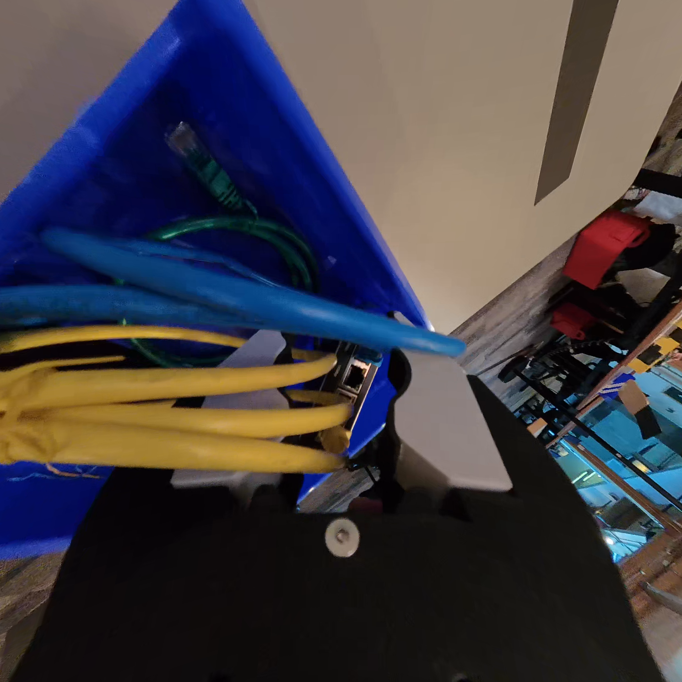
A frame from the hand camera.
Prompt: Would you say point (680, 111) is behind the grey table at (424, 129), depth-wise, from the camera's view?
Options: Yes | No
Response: Yes

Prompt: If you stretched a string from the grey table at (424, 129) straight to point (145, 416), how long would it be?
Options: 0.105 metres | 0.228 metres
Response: 0.228 metres

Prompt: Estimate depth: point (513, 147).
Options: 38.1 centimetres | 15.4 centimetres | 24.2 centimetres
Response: 24.2 centimetres

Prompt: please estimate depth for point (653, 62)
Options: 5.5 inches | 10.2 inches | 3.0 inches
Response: 10.2 inches

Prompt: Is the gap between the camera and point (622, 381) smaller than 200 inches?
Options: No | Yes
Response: Yes

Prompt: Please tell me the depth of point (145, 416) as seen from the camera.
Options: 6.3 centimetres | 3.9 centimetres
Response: 6.3 centimetres

